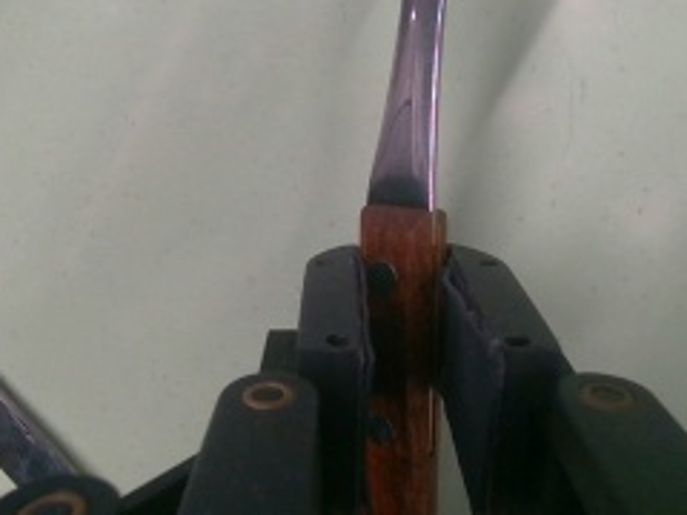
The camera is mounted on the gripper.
Q: For my depth test, please say which of the point at [482, 287] and the point at [110, 258] is the farther object.
A: the point at [482, 287]
B: the point at [110, 258]
A: B
Q: checking depth order, the point at [133, 290] or the point at [284, 367] nearer the camera?
A: the point at [284, 367]
B: the point at [133, 290]
A: A
Q: Less than 23 cm from the camera: is that where the point at [425, 401] is?
A: Yes
B: No
A: A
Q: distance from camera to the point at [530, 370]?
A: 4.3 cm
B: 12.5 cm
C: 2.5 cm
D: 7.3 cm
A: D
Q: the depth at the point at [81, 258]?
A: 4.5 cm
B: 15.1 cm
C: 8.2 cm
D: 27.8 cm
A: B
